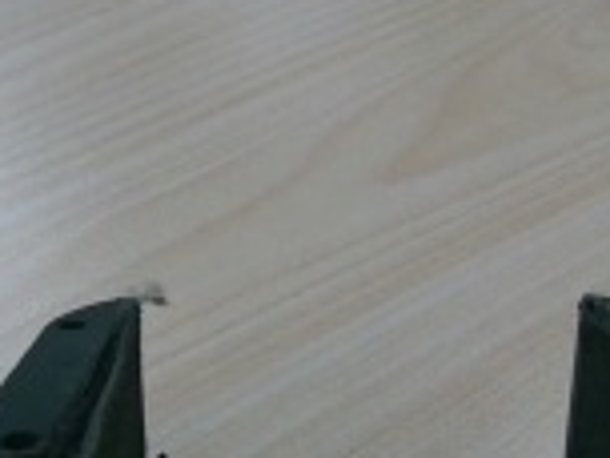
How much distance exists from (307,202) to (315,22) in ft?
0.27

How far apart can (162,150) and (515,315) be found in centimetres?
9.6

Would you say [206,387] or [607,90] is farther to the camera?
[607,90]

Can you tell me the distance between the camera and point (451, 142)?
0.680ft

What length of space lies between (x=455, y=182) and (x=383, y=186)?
0.02 meters

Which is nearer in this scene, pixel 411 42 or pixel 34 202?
pixel 34 202

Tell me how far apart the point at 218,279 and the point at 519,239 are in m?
0.06

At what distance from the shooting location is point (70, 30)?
26.4 centimetres

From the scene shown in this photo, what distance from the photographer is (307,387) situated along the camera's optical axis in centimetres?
15.4

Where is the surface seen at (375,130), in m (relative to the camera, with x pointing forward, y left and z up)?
(0.213, -0.017, 0.023)

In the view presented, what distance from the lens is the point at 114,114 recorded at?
0.23 meters

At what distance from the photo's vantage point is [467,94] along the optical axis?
0.22 meters

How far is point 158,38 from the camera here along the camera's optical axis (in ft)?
0.84

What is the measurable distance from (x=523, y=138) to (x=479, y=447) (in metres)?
0.09

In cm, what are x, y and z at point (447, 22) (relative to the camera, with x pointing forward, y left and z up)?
(25.2, -4.0, 5.8)

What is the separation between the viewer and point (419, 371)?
155mm

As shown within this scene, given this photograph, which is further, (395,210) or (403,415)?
(395,210)

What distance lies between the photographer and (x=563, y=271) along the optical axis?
0.564ft

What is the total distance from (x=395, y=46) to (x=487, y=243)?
8.4 cm

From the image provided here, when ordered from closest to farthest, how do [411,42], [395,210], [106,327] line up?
[106,327]
[395,210]
[411,42]

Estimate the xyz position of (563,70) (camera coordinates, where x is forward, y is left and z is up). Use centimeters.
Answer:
(22.8, -6.6, 4.0)

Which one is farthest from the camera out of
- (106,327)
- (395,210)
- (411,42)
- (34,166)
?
(411,42)

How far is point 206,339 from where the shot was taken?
0.16 meters
